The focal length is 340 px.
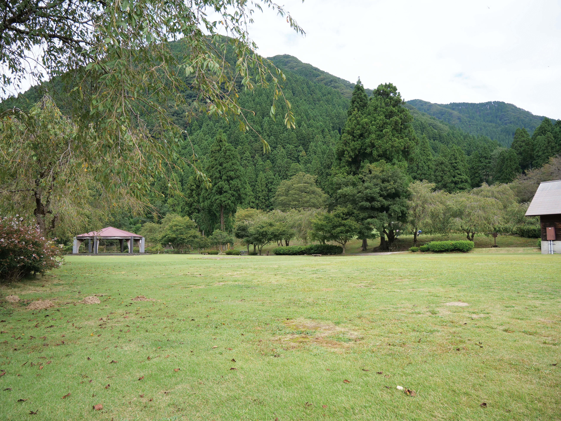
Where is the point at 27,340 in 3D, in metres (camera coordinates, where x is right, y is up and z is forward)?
(-3.39, -1.74, 4.56)

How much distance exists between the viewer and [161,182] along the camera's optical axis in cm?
988

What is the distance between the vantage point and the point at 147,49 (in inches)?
197

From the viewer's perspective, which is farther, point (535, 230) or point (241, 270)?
point (535, 230)

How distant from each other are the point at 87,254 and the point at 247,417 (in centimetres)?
4251

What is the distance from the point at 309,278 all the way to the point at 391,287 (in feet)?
10.3

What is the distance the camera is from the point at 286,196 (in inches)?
2153

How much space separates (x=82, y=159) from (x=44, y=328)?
2676 mm

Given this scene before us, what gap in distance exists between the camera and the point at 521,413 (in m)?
2.51

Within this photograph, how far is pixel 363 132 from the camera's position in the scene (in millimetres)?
33094

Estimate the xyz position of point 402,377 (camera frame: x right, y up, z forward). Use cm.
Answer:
(113, -154, 315)

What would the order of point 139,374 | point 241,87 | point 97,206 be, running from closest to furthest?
1. point 139,374
2. point 241,87
3. point 97,206

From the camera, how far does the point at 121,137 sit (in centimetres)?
441

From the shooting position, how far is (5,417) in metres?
2.69

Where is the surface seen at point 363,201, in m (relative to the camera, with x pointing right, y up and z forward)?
(6.81, 0.73, 27.94)

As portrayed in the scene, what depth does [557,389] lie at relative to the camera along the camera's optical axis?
9.30ft

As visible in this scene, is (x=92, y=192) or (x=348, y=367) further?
(x=92, y=192)

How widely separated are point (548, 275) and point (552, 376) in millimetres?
7995

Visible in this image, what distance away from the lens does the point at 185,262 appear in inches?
810

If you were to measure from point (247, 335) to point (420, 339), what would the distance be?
2212 mm

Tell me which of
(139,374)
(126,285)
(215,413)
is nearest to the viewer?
(215,413)

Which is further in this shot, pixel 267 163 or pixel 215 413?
pixel 267 163

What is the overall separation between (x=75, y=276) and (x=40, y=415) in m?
10.9
